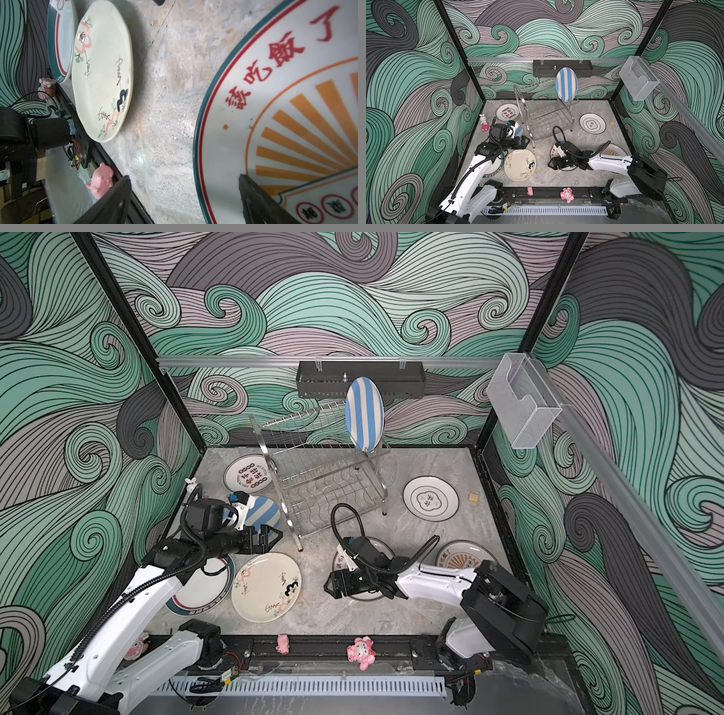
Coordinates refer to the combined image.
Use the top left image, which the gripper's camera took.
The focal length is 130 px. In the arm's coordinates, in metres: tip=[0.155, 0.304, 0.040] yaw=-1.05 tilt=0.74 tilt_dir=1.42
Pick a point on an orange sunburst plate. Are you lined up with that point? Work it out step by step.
Orange sunburst plate: pixel (289, 118)
Going straight down, the gripper lands at: (194, 172)
Gap right in the image ≈ 0.063 m
Gap up in the image ≈ 0.046 m
Image right, in the arm's axes = (cos(yaw), sin(yaw)) = (cos(-1.05), sin(-1.05)) = (0.498, -0.867)
Image up, in the arm's axes = (-sin(yaw), cos(yaw)) = (0.867, 0.498)
Move = gap right × image right + gap up × image up = 0.063 × (0.498, -0.867) + 0.046 × (0.867, 0.498) = (0.071, -0.032) m
Goal = tip + move = (0.155, 0.304) + (0.071, -0.032) = (0.226, 0.272) m
Length of the move = √(0.071² + (-0.032)²) = 0.078 m
Lined up (within 0.02 m)? 0.078 ≥ 0.02, so no
